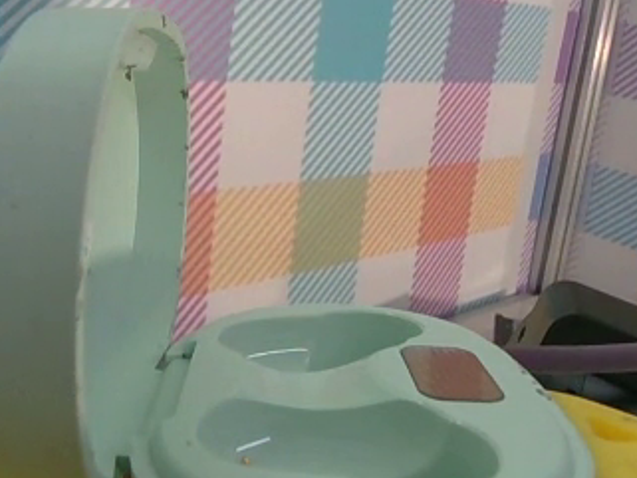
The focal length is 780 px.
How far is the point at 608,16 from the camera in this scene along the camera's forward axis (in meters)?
0.892

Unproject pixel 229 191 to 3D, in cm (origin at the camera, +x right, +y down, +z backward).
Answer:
(-7.2, -4.0, -63.6)

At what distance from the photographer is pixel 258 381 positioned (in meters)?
0.076

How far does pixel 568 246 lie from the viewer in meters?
0.988

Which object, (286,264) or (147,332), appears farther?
(286,264)

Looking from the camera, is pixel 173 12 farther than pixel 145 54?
Yes

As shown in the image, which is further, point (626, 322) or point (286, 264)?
point (286, 264)

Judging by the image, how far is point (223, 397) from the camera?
73 mm

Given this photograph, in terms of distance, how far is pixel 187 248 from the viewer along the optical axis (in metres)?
0.627

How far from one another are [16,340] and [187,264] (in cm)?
58.1

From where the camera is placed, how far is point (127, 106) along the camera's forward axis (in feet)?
0.275

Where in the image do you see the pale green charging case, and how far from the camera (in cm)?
(366,465), 7.0 cm

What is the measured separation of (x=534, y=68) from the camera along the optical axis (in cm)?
88.2

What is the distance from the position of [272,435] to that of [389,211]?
2.355 ft

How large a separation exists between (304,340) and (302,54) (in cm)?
57.2

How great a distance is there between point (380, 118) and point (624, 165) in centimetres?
37.2

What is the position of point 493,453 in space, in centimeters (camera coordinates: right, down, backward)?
(1.4, 1.7, -6.4)

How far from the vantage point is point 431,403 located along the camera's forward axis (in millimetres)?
72
